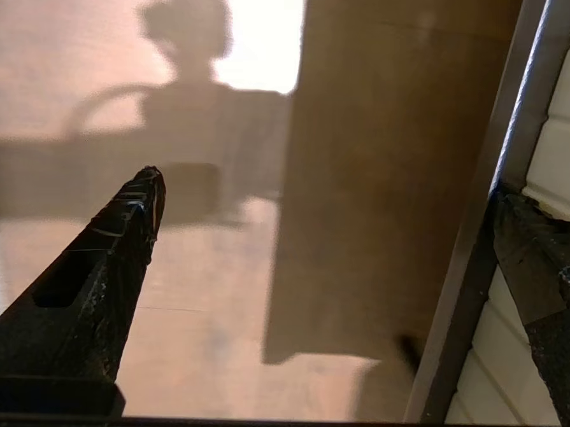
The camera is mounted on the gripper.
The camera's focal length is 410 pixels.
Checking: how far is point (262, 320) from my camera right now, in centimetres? 45.1 centimetres, roughly.
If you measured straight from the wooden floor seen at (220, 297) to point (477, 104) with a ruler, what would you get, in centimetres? 32.0 centimetres or so.
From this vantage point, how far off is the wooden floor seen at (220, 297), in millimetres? I'd say 440 millimetres.
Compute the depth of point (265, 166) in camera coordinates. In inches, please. About 15.5 inches from the camera.
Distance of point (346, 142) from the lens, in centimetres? Depth: 38.6 centimetres.
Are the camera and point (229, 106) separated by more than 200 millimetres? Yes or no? yes
